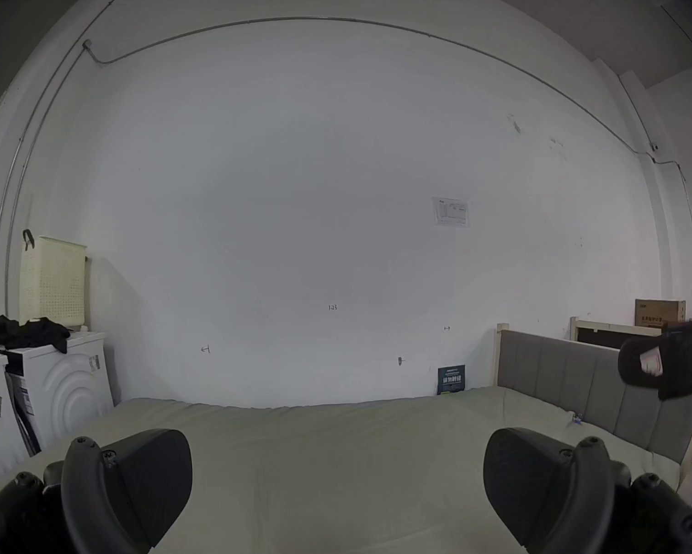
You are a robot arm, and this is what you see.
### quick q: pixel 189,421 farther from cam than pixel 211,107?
No

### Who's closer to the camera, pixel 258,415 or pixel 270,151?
pixel 258,415

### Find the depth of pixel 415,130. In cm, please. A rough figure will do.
137

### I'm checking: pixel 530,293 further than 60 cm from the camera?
Yes

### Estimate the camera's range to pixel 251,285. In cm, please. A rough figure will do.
118

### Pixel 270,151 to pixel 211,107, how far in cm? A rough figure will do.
54

